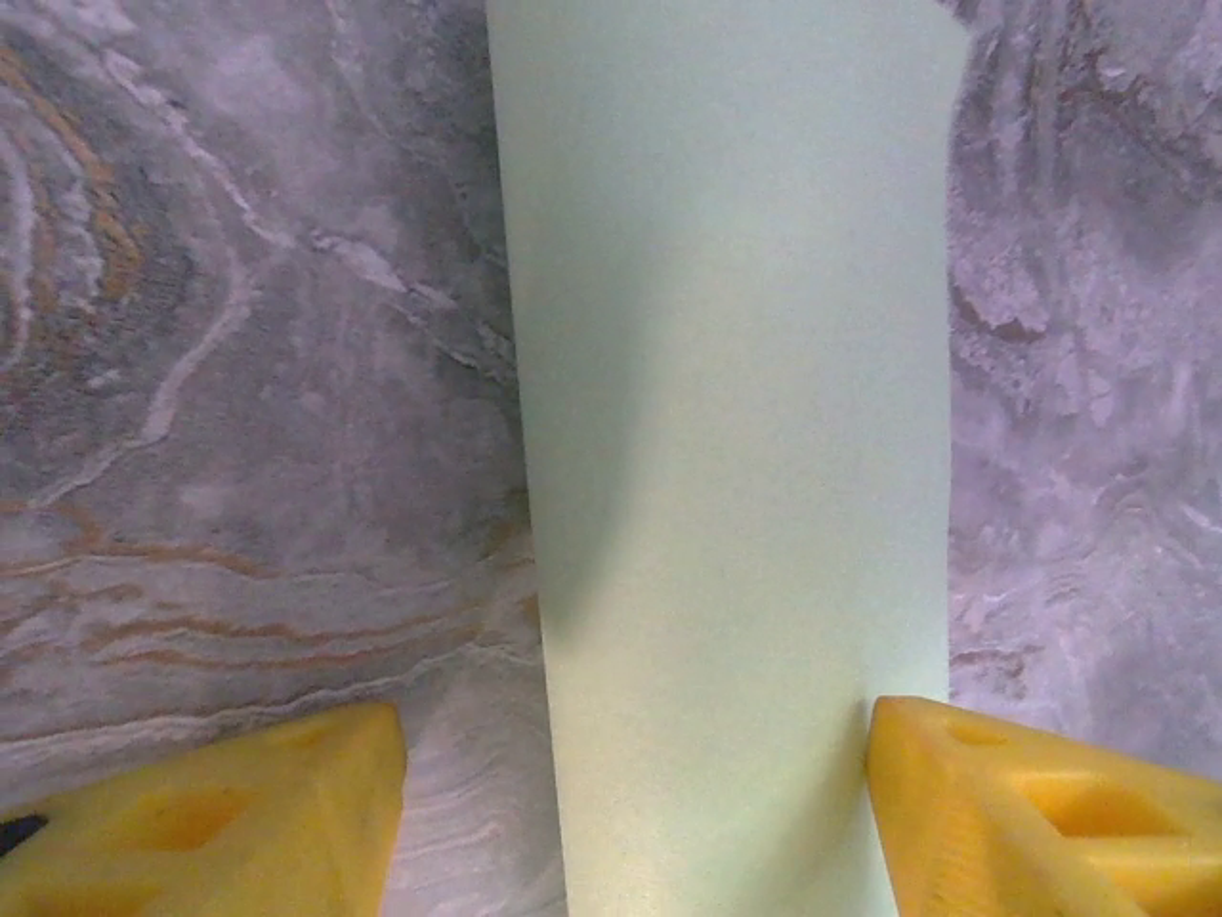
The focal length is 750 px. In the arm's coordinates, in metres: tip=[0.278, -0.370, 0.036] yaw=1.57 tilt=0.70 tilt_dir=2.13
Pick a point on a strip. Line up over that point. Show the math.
Strip: at (736, 423)
Going straight down, the gripper lands at: (610, 728)
Offset right in the image ≈ 0.013 m
Offset up in the image ≈ 0.039 m
Image right, in the arm's axes = (cos(yaw), sin(yaw)) = (cos(1.57), sin(1.57)) = (0.001, 1.000)
Image up, in the arm's axes = (-sin(yaw), cos(yaw)) = (-1.000, 0.001)
Move = offset right * image right + offset up * image up = 0.013 * (0.001, 1.000) + 0.039 * (-1.000, 0.001) = (-0.039, 0.013) m
New position = tip + move = (0.278, -0.370) + (-0.039, 0.013) = (0.239, -0.357) m
Distance to move = sqrt((-0.039)^2 + 0.013^2) = 0.041 m
Lined up to begin with (within 0.02 m)? 0.041 >= 0.02, so no
